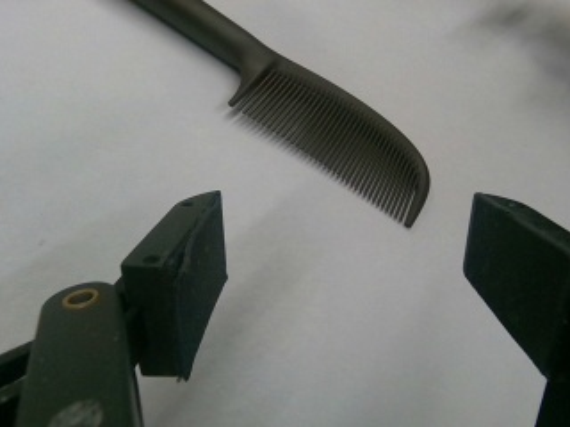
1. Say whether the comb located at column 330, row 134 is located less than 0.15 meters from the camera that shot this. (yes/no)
no
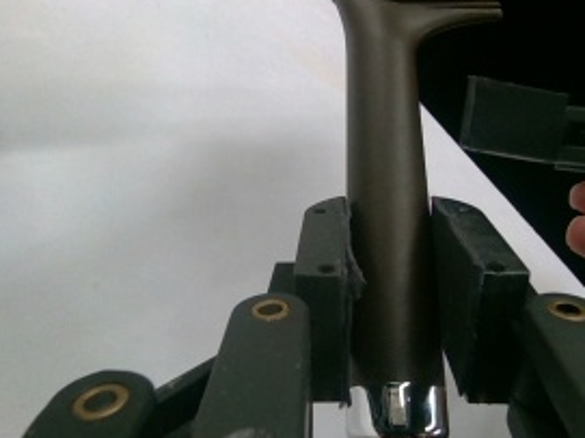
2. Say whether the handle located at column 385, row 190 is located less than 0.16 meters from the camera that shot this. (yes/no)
yes
